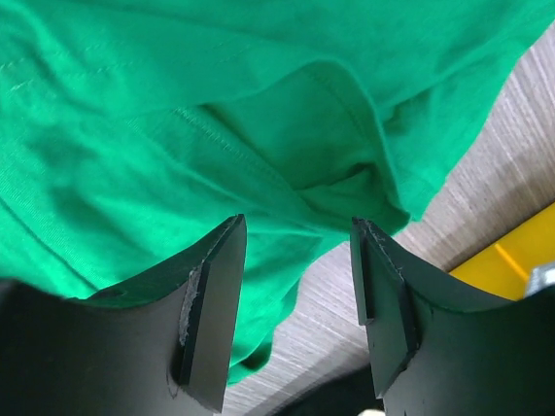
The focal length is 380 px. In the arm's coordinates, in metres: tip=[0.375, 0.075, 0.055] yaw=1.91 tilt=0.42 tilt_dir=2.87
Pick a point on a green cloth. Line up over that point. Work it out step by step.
Green cloth: pixel (301, 90)
Spot straight below the gripper: (286, 194)
Error right in the image ≈ 0.008 m
Error up in the image ≈ 0.045 m
Image right, in the arm's axes = (cos(yaw), sin(yaw)) = (cos(1.91), sin(1.91)) = (-0.333, 0.943)
Image up, in the arm's axes = (-sin(yaw), cos(yaw)) = (-0.943, -0.333)
Move = error right × image right + error up × image up = 0.008 × (-0.333, 0.943) + 0.045 × (-0.943, -0.333) = (-0.045, -0.007) m
Target = tip + move = (0.375, 0.075) + (-0.045, -0.007) = (0.330, 0.068) m
Distance to move = √((-0.045)² + (-0.007)²) = 0.046 m
Lined up already (within 0.02 m)? 0.046 ≥ 0.02, so no
